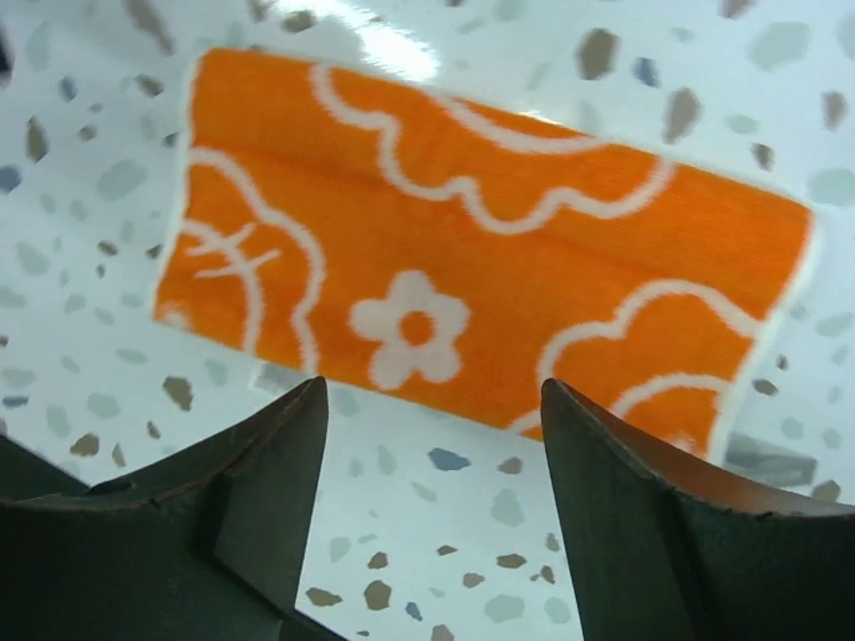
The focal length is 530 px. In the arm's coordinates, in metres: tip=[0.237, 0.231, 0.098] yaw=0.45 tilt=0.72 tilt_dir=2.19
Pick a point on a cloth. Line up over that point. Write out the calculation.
Cloth: at (441, 253)
Where the gripper would land: (461, 342)
Gap right in the picture ≈ -0.008 m
Gap up in the picture ≈ 0.037 m
Picture right, in the arm's axes = (cos(yaw), sin(yaw)) = (cos(0.45), sin(0.45)) = (0.900, 0.435)
Picture up, in the arm's axes = (-sin(yaw), cos(yaw)) = (-0.435, 0.900)
Move = gap right × picture right + gap up × picture up = -0.008 × (0.900, 0.435) + 0.037 × (-0.435, 0.900) = (-0.023, 0.030) m
New position = tip + move = (0.237, 0.231) + (-0.023, 0.030) = (0.214, 0.261) m
Length of the move = √((-0.023)² + 0.030²) = 0.038 m
Lined up already (within 0.02 m)? 0.038 ≥ 0.02, so no
